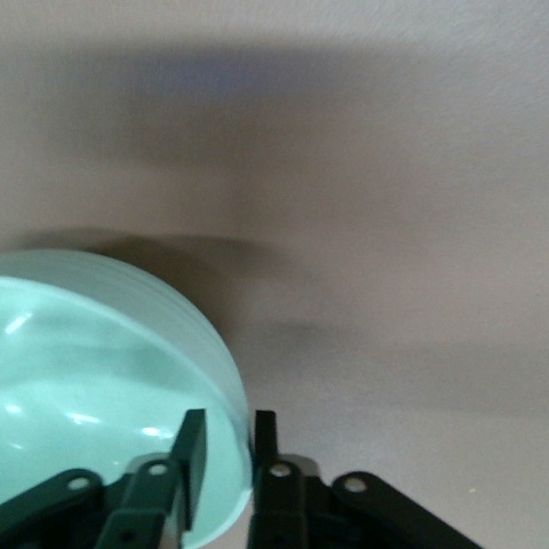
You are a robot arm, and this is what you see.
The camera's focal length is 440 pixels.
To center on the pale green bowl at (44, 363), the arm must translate left.
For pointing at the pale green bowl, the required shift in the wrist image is up.
